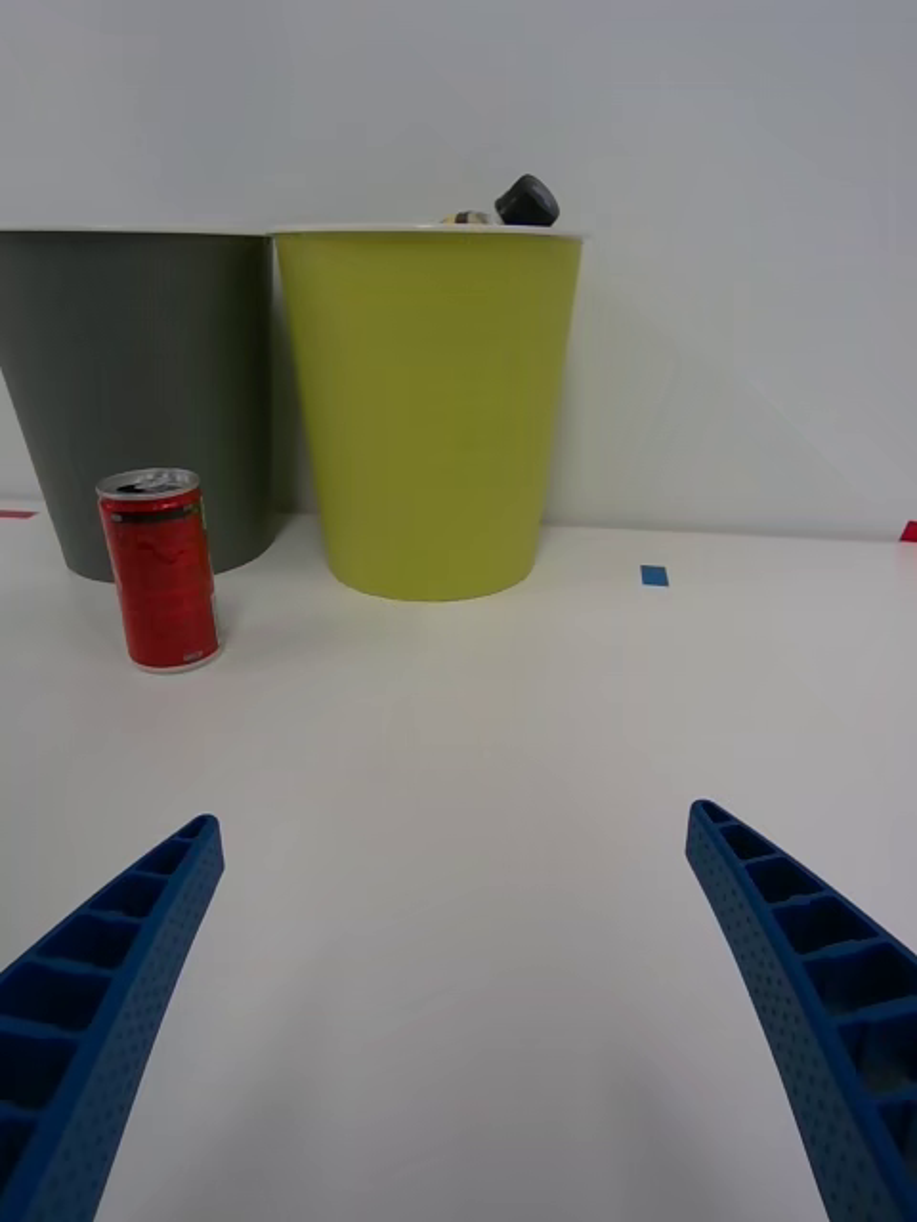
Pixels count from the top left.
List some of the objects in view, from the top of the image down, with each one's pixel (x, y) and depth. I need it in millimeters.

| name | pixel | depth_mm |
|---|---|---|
| black plastic object | [526, 201] | 412 |
| dark gray bin | [121, 350] | 455 |
| yellow-green bin | [428, 361] | 434 |
| red soda can | [151, 518] | 384 |
| blue tape square | [652, 575] | 562 |

